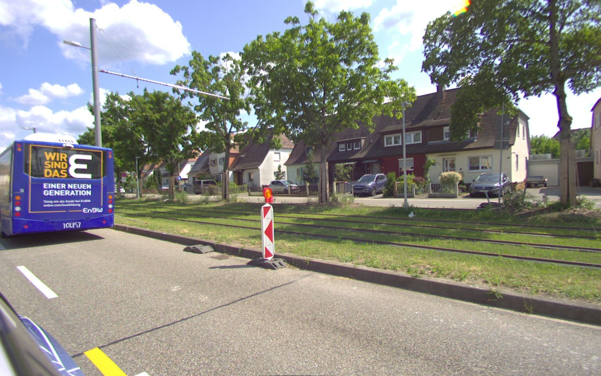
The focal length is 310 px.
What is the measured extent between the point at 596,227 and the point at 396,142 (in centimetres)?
2250

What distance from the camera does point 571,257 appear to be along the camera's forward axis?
572 centimetres

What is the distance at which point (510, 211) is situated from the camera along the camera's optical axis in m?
11.0

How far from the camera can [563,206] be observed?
10796 millimetres

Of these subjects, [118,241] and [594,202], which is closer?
[118,241]

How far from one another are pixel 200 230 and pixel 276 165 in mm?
34616

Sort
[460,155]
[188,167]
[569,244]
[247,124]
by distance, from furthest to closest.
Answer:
[188,167], [247,124], [460,155], [569,244]

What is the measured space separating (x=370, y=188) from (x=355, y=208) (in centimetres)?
958

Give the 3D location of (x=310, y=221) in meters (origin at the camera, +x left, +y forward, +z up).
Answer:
(-0.59, 12.50, -1.35)

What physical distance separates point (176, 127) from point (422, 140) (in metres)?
22.3

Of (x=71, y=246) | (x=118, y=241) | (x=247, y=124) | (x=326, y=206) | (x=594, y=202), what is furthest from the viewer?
(x=247, y=124)

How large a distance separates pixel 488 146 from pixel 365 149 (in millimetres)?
11329

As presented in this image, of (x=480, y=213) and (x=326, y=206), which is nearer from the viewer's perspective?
(x=480, y=213)

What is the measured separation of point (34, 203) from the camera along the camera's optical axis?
8.06 metres

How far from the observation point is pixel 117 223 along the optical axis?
9.45 metres

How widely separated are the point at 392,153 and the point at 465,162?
6.37m

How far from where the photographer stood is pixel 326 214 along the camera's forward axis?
14.7m

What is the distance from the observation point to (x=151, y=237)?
10.3 metres

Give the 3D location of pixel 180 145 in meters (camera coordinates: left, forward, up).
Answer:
(12.28, 33.20, 4.31)

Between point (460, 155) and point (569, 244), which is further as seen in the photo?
point (460, 155)

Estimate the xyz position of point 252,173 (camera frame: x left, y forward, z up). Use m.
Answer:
(6.22, 44.34, 1.87)

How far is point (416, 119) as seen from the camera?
3045 cm

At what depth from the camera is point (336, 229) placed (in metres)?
10.1
